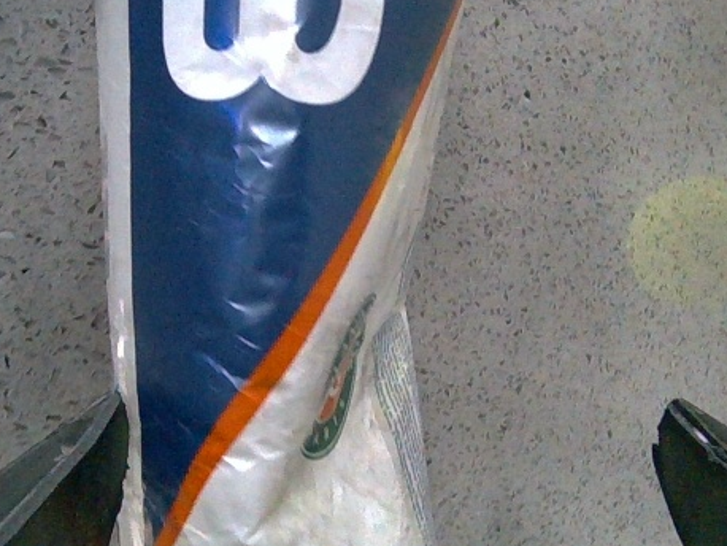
Pixel (675, 224) is more remote from the camera than pixel (15, 202) by 143 millimetres.
Pixel (7, 88) has a depth from the camera of 130 millimetres.
In this image, the depth of pixel (264, 203) is roughly 84 millimetres.
